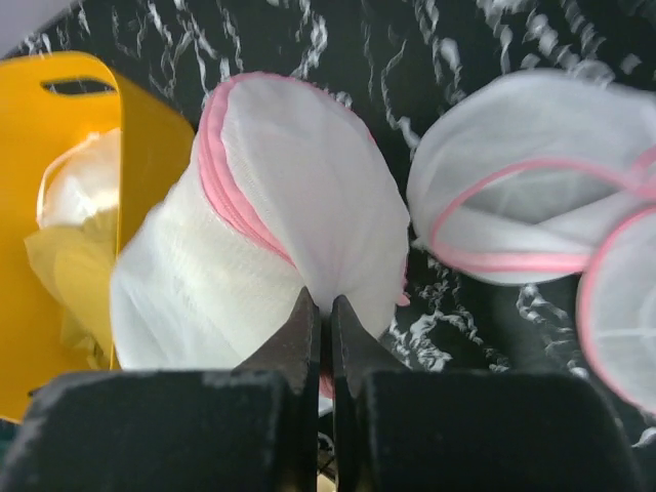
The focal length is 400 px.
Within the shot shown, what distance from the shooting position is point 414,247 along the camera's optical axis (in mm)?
353

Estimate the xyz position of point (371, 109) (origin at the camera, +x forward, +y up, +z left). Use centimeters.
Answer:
(36.6, 12.9, -3.6)

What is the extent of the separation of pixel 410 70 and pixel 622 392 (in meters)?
0.307

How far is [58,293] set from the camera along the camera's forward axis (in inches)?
17.15

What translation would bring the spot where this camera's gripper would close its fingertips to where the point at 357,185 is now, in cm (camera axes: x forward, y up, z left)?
(1.3, 4.6, -1.2)

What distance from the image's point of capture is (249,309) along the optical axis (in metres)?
0.170

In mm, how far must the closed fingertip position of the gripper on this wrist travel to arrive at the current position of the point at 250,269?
38

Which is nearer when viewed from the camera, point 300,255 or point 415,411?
point 415,411

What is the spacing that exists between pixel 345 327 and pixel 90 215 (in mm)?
372

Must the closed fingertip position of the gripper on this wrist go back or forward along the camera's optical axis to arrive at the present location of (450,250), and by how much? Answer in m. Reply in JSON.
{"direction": "forward", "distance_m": 0.140}

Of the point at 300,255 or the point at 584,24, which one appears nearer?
the point at 300,255

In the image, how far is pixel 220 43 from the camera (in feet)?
1.375

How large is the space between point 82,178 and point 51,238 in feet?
0.234

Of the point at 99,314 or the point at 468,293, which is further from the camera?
the point at 99,314

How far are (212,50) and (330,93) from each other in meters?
0.147

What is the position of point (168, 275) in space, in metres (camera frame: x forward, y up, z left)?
(0.199, -0.012, 0.081)

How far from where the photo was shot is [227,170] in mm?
158

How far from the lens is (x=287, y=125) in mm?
162

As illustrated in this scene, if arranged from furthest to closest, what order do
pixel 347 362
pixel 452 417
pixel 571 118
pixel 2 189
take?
pixel 2 189 → pixel 571 118 → pixel 347 362 → pixel 452 417

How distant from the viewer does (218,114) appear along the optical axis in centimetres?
16.1

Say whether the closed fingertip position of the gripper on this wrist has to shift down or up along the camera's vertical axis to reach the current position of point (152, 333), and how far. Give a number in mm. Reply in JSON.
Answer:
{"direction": "down", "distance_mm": 25}

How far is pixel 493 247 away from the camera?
0.958 ft

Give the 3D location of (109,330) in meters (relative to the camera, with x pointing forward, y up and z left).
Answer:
(0.413, -0.083, 0.231)

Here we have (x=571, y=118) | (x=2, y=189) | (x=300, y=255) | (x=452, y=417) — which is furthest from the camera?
(x=2, y=189)

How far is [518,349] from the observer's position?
32.5 cm

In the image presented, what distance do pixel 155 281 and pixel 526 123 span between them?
9.85 inches

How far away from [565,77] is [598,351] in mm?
197
